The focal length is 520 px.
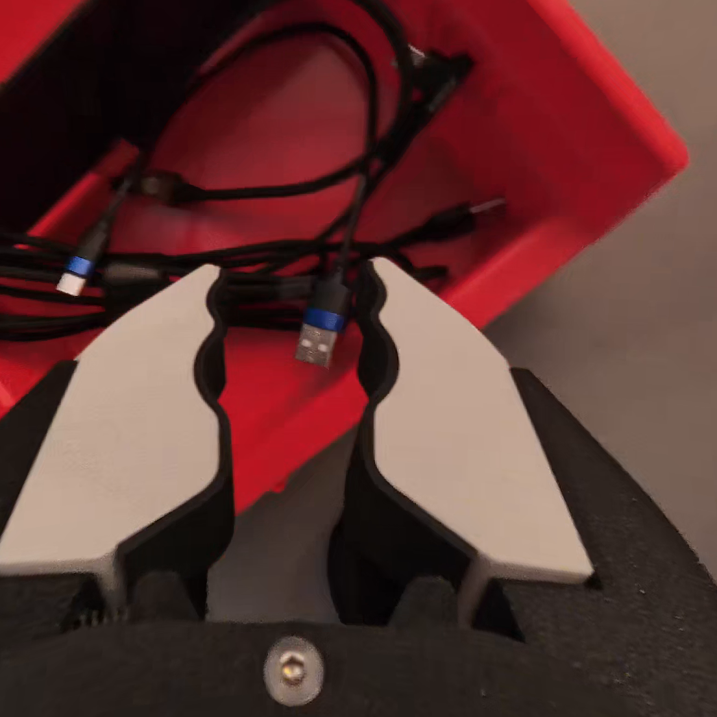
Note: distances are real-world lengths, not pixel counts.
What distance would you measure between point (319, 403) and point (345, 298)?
0.04m

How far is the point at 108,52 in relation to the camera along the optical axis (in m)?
0.15

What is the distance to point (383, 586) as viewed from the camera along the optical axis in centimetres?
23.1

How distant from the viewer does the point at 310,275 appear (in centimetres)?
18.3

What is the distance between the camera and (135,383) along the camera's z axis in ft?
0.28

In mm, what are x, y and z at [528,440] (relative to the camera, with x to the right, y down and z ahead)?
(25, 12, 84)

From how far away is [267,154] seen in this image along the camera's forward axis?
0.698ft

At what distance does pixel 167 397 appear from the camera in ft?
0.27

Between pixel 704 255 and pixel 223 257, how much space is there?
0.19 metres

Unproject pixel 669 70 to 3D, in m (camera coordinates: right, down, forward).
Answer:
(0.117, -0.112, 0.205)

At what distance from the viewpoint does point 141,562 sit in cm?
6.4

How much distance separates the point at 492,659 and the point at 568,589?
0.64 inches

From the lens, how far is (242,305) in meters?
0.20

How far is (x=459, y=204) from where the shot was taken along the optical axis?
0.21 m

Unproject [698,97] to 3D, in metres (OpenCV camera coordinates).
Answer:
(0.127, -0.101, 0.207)
